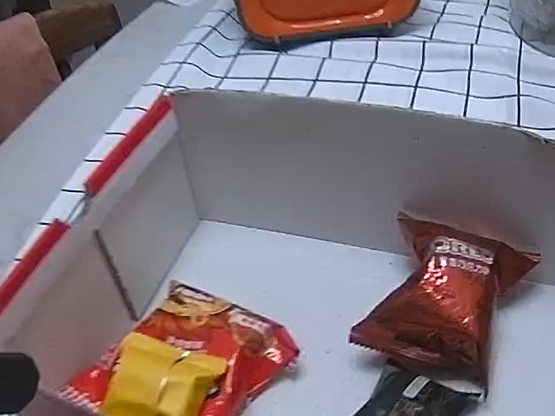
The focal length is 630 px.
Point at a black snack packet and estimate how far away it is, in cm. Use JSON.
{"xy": [408, 404], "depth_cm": 30.3}
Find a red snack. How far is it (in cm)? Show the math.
Location: (432, 321)
Opposite edges: (416, 364), (471, 232)
Span in pixels = sqrt((471 - 416)**2 + (364 - 232)**2) = 143 px
Actual span ~ 7.8 cm
Distance = focal length * actual span / span in pixels = 630 * 7.8 / 143 = 34.4 cm
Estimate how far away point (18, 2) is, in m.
2.704
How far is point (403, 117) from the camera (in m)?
0.334
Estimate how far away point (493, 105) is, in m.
0.517
